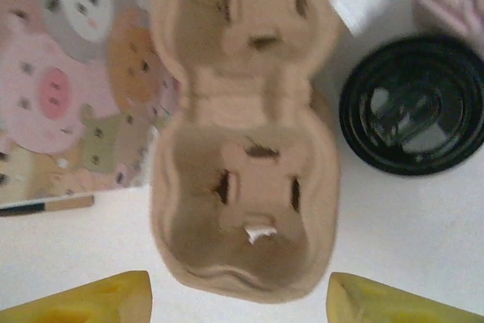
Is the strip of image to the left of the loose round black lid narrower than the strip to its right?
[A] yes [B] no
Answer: B
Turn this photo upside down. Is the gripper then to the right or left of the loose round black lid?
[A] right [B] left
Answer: A
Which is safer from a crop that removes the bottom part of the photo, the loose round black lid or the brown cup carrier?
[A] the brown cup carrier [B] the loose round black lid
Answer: B
